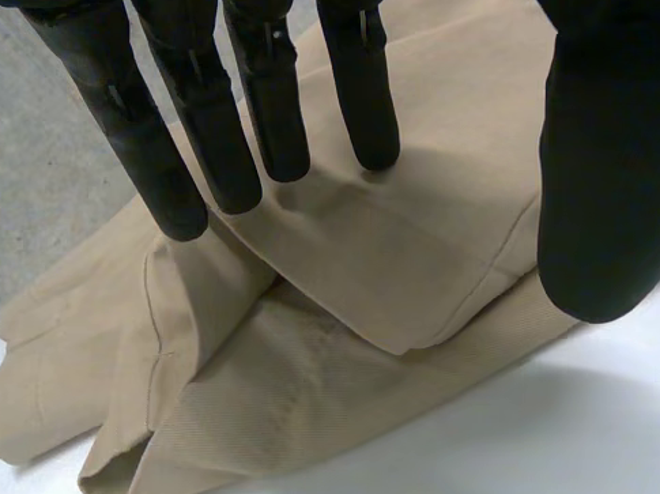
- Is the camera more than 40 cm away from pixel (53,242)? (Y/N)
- Y
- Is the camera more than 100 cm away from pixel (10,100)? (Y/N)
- N
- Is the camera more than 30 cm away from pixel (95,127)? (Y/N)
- Y
